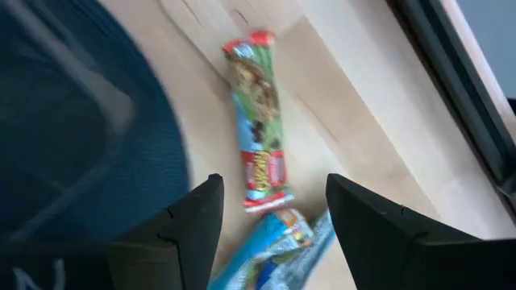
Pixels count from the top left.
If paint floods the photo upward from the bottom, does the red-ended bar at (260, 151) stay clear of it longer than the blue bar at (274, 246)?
yes
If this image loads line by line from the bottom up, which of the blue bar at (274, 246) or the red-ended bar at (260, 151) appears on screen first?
the blue bar
